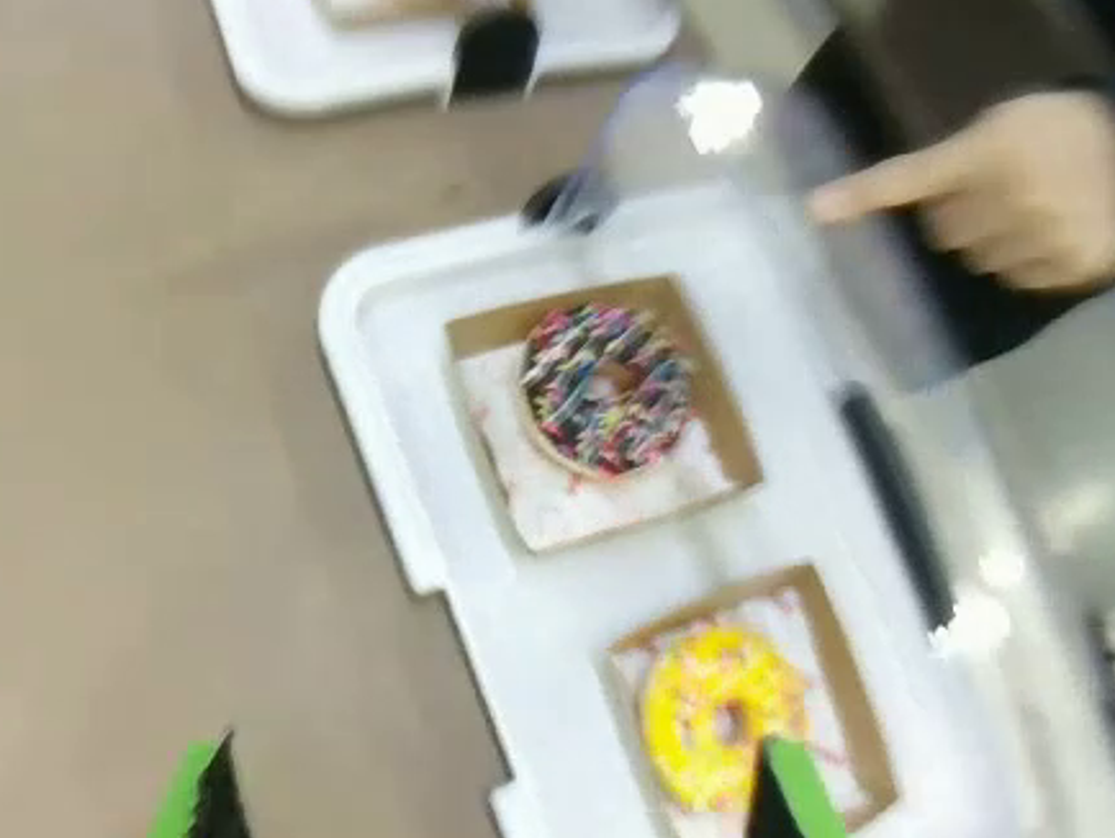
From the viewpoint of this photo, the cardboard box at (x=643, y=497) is 0.486 m away.
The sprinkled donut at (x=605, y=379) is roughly 0.088 m across.
